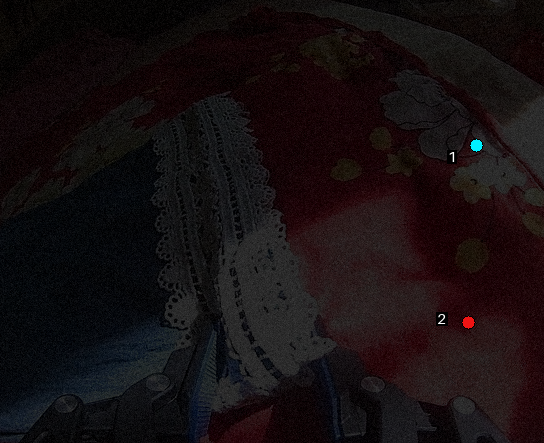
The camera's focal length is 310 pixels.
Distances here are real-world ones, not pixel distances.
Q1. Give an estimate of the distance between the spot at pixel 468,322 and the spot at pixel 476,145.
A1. 4.3 inches

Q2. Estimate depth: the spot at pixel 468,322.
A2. 3.5 inches

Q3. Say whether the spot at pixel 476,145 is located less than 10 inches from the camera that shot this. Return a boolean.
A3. true

